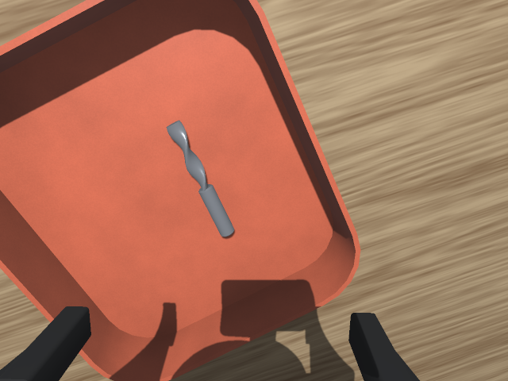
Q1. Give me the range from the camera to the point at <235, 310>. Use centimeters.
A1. Estimated at 25.2 cm.

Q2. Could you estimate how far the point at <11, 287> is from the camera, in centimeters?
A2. Depth: 23.5 cm.

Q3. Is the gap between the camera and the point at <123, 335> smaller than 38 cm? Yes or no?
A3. Yes

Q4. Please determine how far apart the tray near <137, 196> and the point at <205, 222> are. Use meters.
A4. Best guess: 0.043 m.

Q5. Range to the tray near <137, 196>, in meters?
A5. Somewhere near 0.222 m.

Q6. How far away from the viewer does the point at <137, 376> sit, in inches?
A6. Estimated at 9.0 in.

